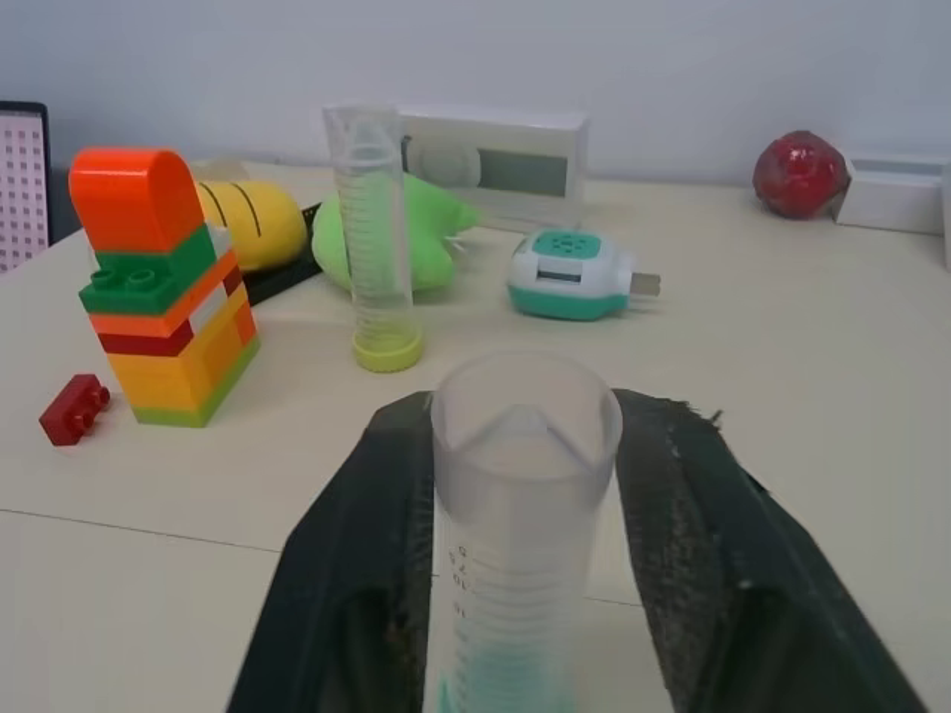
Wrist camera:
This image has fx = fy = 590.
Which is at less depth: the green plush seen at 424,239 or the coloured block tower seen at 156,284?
the coloured block tower
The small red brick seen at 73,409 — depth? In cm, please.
26.2 centimeters
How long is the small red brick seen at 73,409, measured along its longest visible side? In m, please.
0.034 meters
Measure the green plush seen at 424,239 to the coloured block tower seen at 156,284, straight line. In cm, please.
15.0 centimeters
